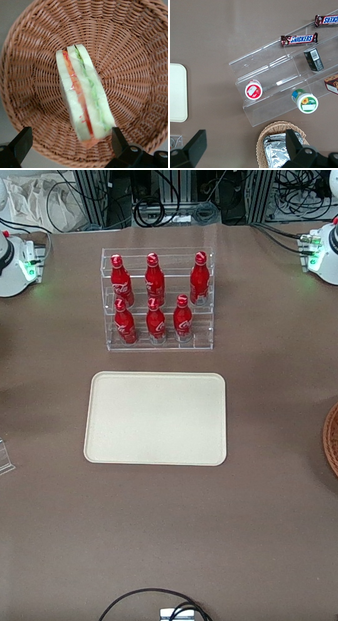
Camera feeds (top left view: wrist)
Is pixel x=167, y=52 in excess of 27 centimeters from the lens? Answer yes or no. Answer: no
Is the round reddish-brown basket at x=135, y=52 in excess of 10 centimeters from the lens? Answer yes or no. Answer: yes
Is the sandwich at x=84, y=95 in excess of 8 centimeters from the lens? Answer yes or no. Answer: yes
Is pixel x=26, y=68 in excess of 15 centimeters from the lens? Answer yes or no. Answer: yes
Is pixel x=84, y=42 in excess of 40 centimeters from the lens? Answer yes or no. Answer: no
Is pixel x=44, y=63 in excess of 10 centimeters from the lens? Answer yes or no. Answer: yes
